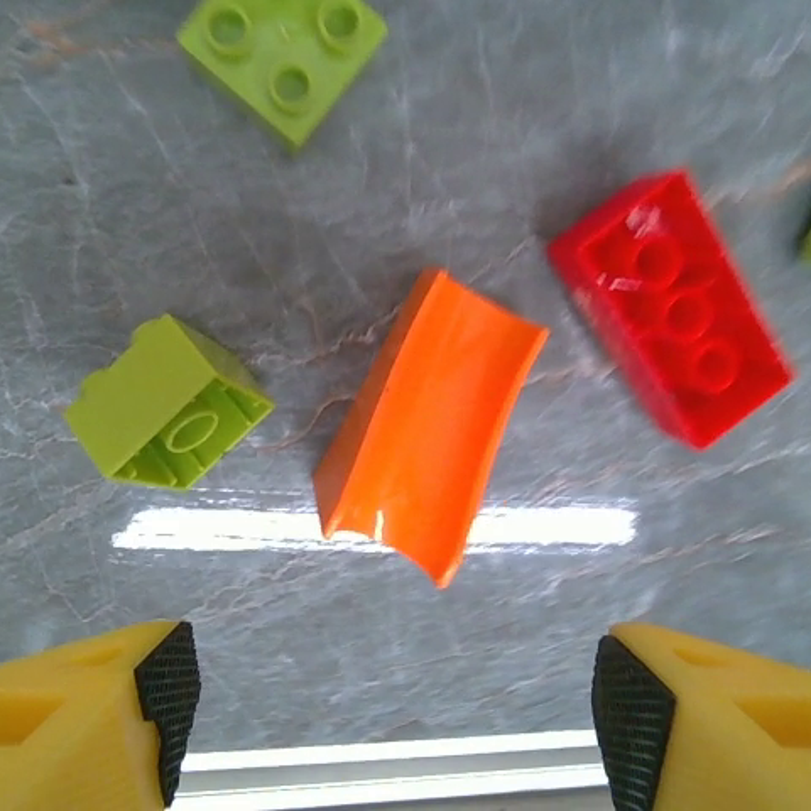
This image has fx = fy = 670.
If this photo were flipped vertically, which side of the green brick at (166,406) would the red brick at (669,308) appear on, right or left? Right.
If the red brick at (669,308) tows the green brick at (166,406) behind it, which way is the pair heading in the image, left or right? Right.
